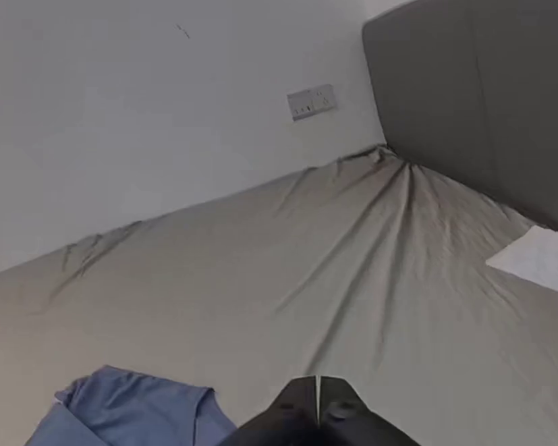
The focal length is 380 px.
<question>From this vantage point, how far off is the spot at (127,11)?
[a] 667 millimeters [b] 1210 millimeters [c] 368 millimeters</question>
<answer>[b] 1210 millimeters</answer>
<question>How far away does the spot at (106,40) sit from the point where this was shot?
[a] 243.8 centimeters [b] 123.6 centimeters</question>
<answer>[b] 123.6 centimeters</answer>
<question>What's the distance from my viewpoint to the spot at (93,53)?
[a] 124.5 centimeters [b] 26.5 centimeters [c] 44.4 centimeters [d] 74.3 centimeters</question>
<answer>[a] 124.5 centimeters</answer>
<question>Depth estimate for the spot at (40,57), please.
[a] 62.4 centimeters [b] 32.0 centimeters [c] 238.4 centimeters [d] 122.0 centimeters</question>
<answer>[d] 122.0 centimeters</answer>
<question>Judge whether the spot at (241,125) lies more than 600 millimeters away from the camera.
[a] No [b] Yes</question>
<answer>[b] Yes</answer>
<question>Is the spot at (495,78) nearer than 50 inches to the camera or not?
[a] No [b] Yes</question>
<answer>[b] Yes</answer>
